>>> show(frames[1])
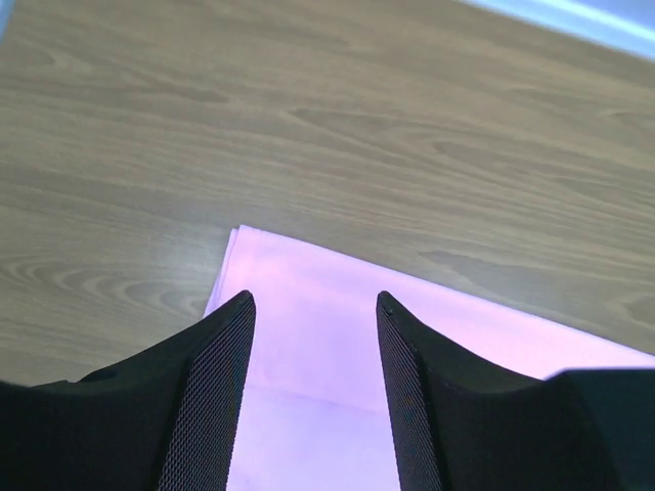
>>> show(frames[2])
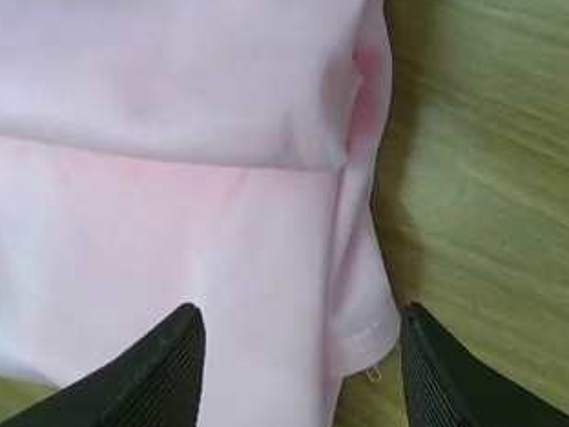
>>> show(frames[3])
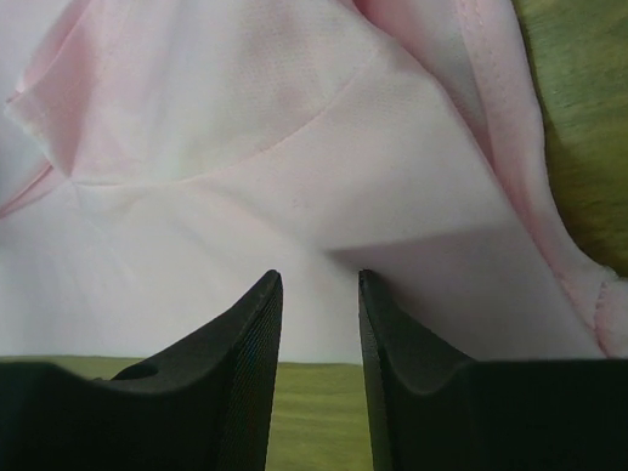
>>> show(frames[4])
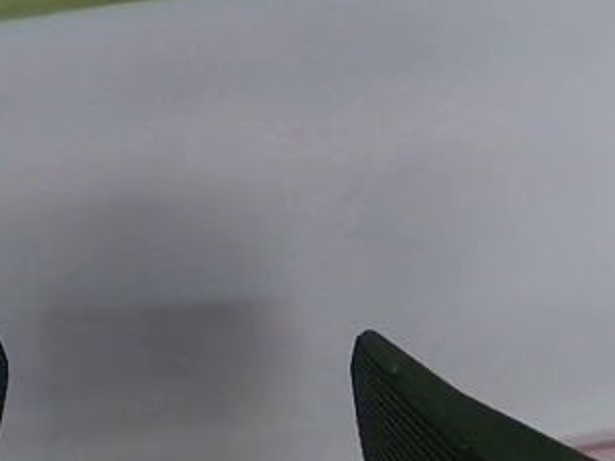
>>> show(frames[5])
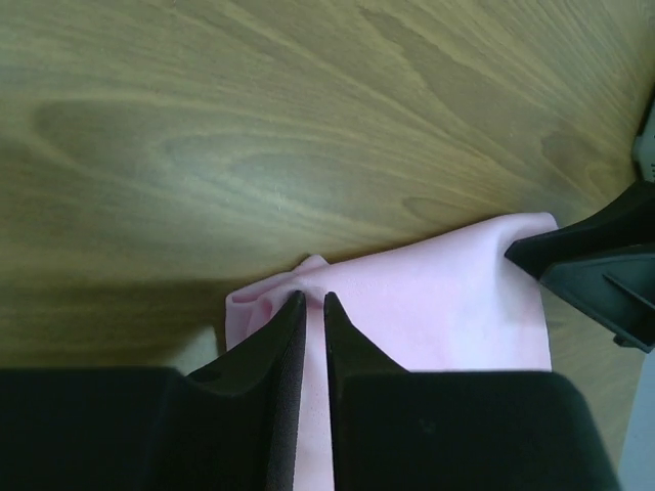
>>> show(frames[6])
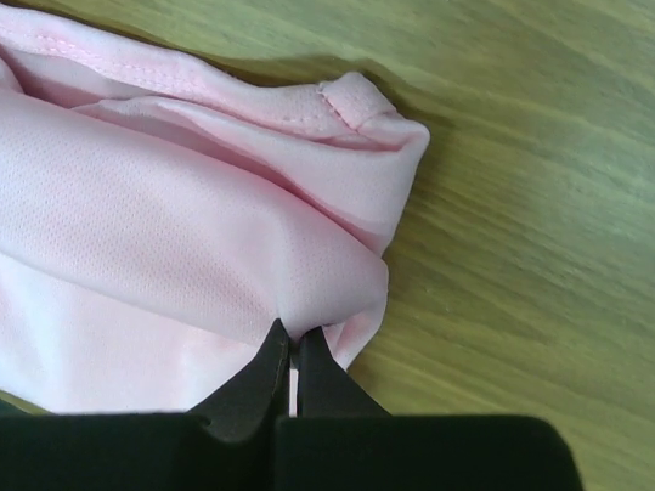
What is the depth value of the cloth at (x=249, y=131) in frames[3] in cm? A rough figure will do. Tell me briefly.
17 cm, roughly.
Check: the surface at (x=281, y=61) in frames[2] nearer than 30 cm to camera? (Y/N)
Y
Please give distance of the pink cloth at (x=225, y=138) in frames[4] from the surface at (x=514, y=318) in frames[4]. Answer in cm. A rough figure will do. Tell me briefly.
About 8 cm.
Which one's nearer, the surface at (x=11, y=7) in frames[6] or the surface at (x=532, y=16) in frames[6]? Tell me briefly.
The surface at (x=532, y=16) in frames[6] is nearer the lens.
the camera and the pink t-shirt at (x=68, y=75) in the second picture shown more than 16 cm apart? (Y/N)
Y
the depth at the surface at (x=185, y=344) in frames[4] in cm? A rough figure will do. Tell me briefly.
Estimated at 17 cm.
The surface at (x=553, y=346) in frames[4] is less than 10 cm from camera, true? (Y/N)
N
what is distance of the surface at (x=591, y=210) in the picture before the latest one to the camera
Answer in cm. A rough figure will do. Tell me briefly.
Roughly 38 cm from the viewpoint.
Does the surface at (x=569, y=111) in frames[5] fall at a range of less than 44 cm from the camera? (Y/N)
Y
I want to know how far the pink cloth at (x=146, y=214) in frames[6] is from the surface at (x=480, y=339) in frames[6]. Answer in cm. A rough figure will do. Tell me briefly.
Around 12 cm.
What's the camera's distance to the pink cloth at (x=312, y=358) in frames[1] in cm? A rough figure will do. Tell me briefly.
Its depth is about 31 cm.
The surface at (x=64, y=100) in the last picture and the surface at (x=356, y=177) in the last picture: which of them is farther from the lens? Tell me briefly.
The surface at (x=64, y=100) in the last picture, it's more distant.
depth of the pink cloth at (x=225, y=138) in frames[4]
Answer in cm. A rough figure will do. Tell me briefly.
17 cm from the camera.
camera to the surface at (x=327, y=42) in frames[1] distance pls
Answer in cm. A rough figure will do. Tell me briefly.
34 cm, roughly.
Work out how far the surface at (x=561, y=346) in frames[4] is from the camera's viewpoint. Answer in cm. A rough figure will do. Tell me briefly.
The camera is 19 cm from the surface at (x=561, y=346) in frames[4].
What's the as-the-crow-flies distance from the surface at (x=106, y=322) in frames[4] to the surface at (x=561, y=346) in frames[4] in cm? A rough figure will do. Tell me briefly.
11 cm
